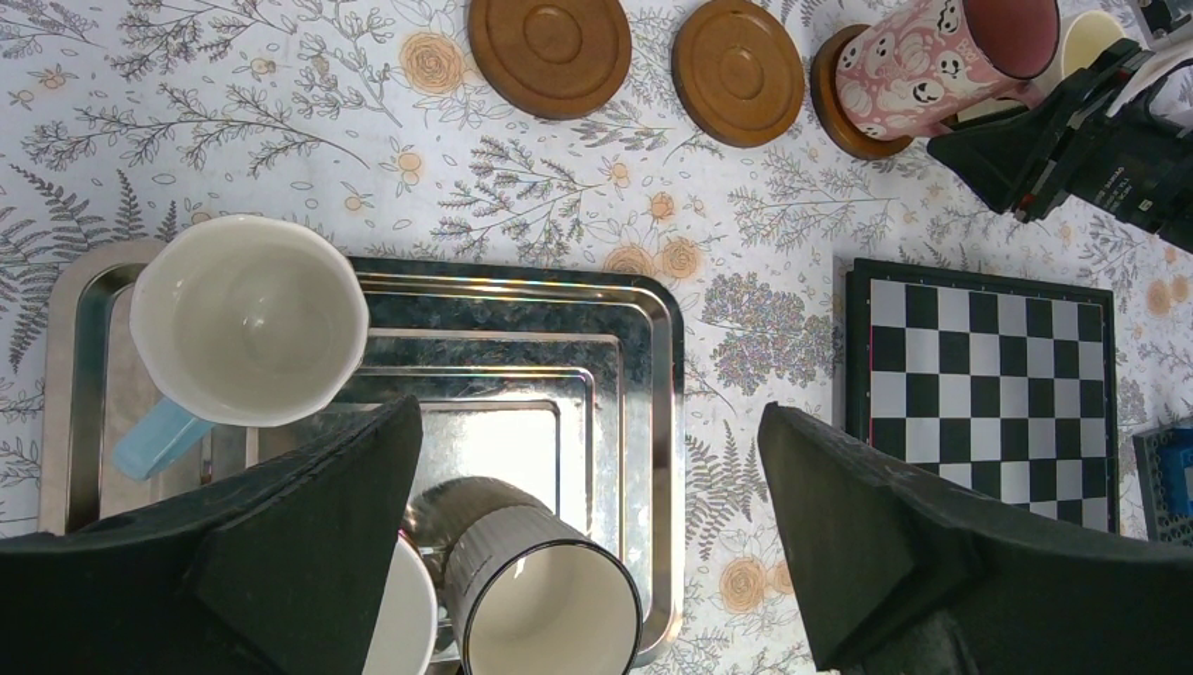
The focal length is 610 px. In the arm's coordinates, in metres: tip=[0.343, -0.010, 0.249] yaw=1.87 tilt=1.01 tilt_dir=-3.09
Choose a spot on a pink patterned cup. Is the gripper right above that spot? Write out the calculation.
Pink patterned cup: at (954, 52)
Where the gripper would land: (456, 409)
Error right in the image ≈ 0.289 m
Error up in the image ≈ 0.225 m
Image right, in the arm's axes = (cos(yaw), sin(yaw)) = (cos(1.87), sin(1.87)) = (-0.295, 0.956)
Image up, in the arm's axes = (-sin(yaw), cos(yaw)) = (-0.956, -0.295)
Move = error right × image right + error up × image up = 0.289 × (-0.295, 0.956) + 0.225 × (-0.956, -0.295) = (-0.300, 0.210) m
Goal = tip + move = (0.343, -0.010) + (-0.300, 0.210) = (0.043, 0.200) m
Distance to move = √((-0.300)² + 0.210²) = 0.366 m
Lined up (within 0.02 m)? 0.366 ≥ 0.02, so no
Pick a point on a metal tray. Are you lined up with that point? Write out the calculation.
Metal tray: at (532, 352)
Where the gripper would land: (456, 409)
Error right in the image ≈ 0.047 m
Error up in the image ≈ 0.036 m
Image right, in the arm's axes = (cos(yaw), sin(yaw)) = (cos(1.87), sin(1.87)) = (-0.295, 0.956)
Image up, in the arm's axes = (-sin(yaw), cos(yaw)) = (-0.956, -0.295)
Move = error right × image right + error up × image up = 0.047 × (-0.295, 0.956) + 0.036 × (-0.956, -0.295) = (-0.048, 0.034) m
Goal = tip + move = (0.343, -0.010) + (-0.048, 0.034) = (0.295, 0.024) m
Distance to move = √((-0.048)² + 0.034²) = 0.059 m
Lined up (within 0.02 m)? 0.059 ≥ 0.02, so no
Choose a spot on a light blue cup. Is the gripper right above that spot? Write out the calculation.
Light blue cup: at (251, 310)
Where the gripper would land: (456, 409)
Error right in the image ≈ -0.111 m
Error up in the image ≈ 0.053 m
Image right, in the arm's axes = (cos(yaw), sin(yaw)) = (cos(1.87), sin(1.87)) = (-0.295, 0.956)
Image up, in the arm's axes = (-sin(yaw), cos(yaw)) = (-0.956, -0.295)
Move = error right × image right + error up × image up = -0.111 × (-0.295, 0.956) + 0.053 × (-0.956, -0.295) = (-0.018, -0.122) m
Goal = tip + move = (0.343, -0.010) + (-0.018, -0.122) = (0.325, -0.132) m
Distance to move = √((-0.018)² + (-0.122)²) = 0.123 m
Lined up (within 0.02 m)? 0.123 ≥ 0.02, so no
